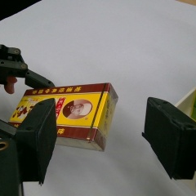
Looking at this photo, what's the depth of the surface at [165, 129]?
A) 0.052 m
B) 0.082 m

B

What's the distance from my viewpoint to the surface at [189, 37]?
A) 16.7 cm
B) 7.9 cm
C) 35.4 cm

C

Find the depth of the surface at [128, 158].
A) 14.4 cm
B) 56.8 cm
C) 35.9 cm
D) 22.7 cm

D

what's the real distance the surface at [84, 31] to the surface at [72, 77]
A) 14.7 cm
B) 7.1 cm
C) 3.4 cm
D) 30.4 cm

A

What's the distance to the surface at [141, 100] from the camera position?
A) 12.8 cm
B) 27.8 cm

B

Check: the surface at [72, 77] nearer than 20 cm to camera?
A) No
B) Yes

A

